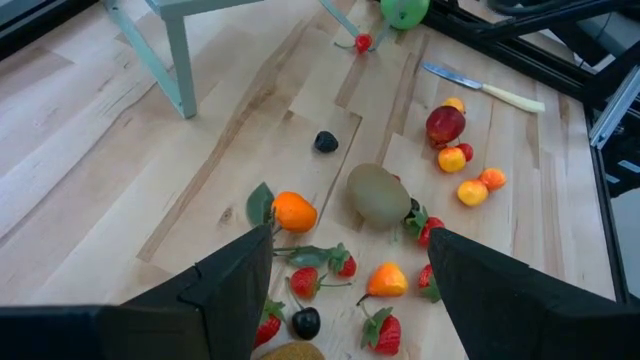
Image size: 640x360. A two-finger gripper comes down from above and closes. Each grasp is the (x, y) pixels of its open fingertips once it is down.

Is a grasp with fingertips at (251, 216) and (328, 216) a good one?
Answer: Yes

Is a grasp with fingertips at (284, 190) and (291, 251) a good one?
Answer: Yes

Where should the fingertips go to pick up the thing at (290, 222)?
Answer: [[260, 206], [321, 233]]

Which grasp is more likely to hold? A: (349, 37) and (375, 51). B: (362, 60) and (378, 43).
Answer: A

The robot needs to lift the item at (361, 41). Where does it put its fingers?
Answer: [[348, 39], [375, 52]]

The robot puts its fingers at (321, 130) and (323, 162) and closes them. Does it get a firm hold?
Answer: Yes

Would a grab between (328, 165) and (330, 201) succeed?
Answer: No

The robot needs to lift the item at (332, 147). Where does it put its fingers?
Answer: [[319, 128], [328, 165]]

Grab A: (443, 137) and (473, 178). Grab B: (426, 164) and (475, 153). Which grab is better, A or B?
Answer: B

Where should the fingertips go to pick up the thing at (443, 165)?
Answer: [[426, 162], [477, 161]]

